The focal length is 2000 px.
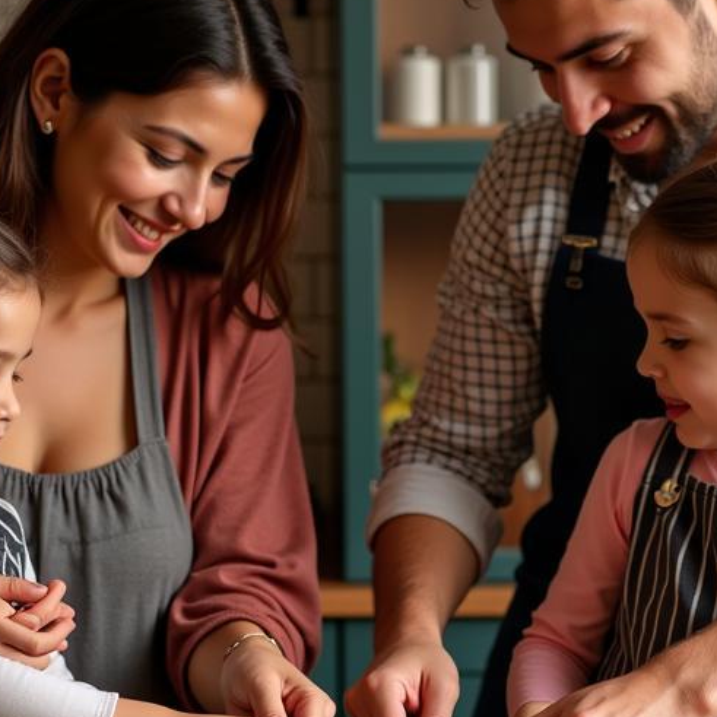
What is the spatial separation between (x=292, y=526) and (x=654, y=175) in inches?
23.9

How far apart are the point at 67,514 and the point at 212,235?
39 cm

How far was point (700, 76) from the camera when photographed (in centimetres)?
222

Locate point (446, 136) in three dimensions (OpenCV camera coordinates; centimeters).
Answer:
(16, -41, 376)

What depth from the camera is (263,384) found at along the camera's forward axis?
244 cm

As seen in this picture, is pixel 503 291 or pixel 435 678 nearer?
pixel 435 678

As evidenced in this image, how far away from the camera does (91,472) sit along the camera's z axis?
229 centimetres

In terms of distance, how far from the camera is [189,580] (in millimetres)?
2363

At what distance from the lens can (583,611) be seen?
2.21 m

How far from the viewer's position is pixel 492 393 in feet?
8.10

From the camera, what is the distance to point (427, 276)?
12.7 feet

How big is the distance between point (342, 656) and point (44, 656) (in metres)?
1.78

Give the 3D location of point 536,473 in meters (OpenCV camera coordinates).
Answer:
(0.34, 0.22, 3.86)

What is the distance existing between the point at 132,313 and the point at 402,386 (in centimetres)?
155

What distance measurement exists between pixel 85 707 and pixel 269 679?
34 centimetres

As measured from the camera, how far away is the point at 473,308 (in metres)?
2.47

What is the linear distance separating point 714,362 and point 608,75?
37 cm

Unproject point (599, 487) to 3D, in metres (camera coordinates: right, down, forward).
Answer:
(0.27, 0.14, 2.22)

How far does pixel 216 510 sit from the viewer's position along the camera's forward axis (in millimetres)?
2384
